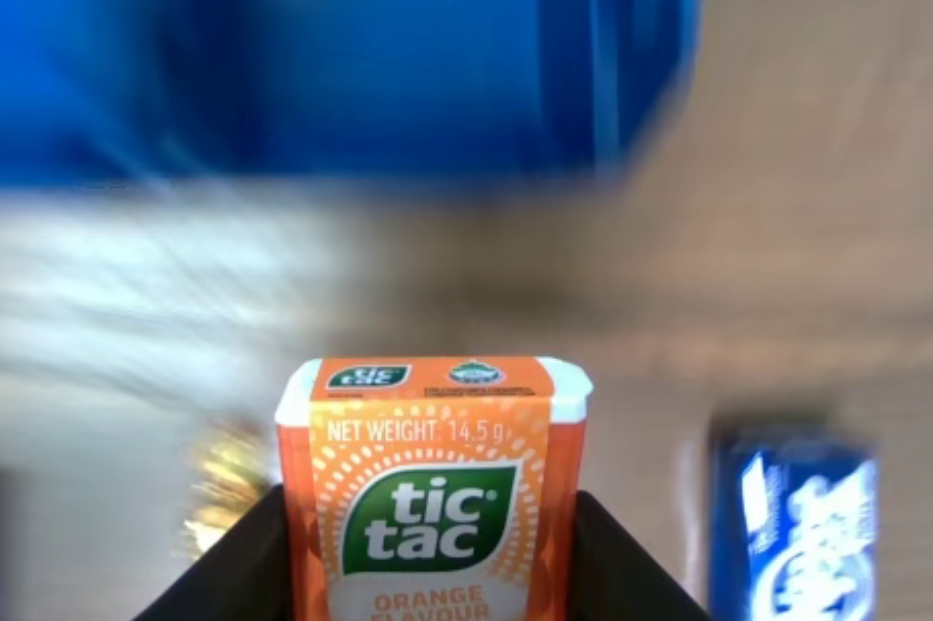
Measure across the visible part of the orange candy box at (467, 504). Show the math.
Physical size ≈ 3.4 cm
Edges: (288, 504), (573, 504)
Size in pixels = 573 − 288 = 285 px
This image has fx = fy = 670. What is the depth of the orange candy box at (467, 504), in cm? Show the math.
Depth = focal length × physical size ÷ size in pixels = 670 × 3.4 ÷ 285 = 8.0 cm
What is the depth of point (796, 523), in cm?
19.1
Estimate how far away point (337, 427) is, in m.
0.07
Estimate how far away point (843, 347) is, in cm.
21.5
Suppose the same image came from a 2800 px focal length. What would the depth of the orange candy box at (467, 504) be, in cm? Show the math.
Depth = focal length × physical size ÷ size in pixels = 2800 × 3.4 ÷ 285 = 33.4 cm
